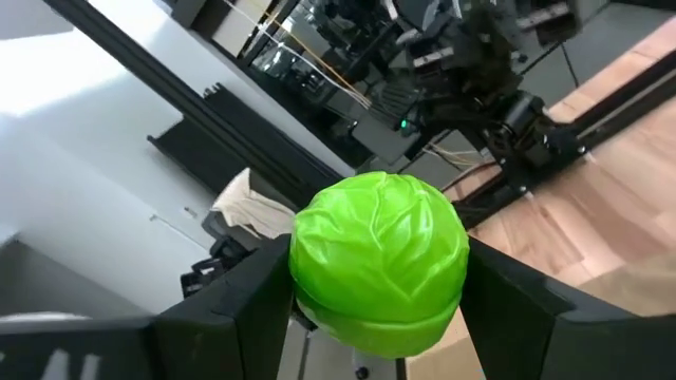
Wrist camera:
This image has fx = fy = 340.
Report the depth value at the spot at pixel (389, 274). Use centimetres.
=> It's about 7.8 centimetres away.
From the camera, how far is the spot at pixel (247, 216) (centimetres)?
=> Depth: 182.5 centimetres.
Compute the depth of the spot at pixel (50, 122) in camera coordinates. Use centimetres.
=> It's roughly 257.1 centimetres from the lens.
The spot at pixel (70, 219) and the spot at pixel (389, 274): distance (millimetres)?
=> The distance is about 3554 millimetres.
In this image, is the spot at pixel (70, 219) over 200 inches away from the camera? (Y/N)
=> N
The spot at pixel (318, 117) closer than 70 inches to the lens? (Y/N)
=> N
